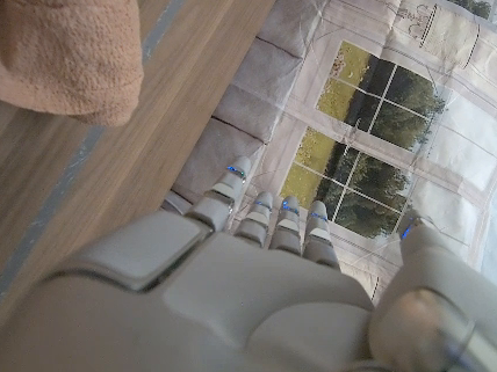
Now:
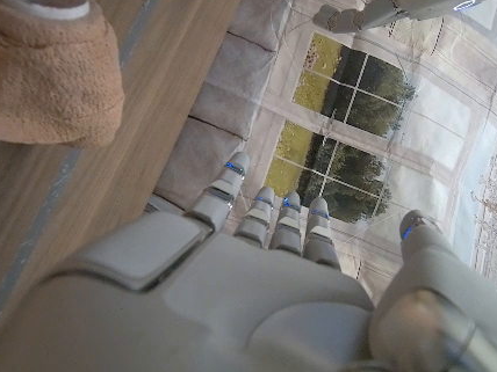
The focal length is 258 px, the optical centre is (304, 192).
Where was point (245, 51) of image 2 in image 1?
[272, 56]
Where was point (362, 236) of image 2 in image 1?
[381, 254]
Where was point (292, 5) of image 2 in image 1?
[321, 13]
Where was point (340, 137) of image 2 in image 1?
[363, 147]
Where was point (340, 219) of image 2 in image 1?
[358, 233]
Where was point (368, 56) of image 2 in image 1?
[397, 66]
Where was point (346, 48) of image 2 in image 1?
[374, 57]
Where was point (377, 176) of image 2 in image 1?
[401, 191]
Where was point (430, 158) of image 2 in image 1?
[459, 175]
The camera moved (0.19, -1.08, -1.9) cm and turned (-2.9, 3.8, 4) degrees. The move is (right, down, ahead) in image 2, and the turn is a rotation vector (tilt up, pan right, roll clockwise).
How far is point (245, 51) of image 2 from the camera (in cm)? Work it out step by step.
Same point in image 1: (272, 56)
Lens distortion: small, but non-square pixels can throw off triangulation
Estimated depth ≈ 54.7 cm
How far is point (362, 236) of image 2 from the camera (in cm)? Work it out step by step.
Same point in image 1: (381, 254)
Lens distortion: small
Corrected for the turn = (381, 254) rotated by (2.9, -3.8, -4) degrees = (366, 235)
Shift in x = 366 − 362 = 4 px, too small to triangulate
Estimated depth ≈ 59.1 cm
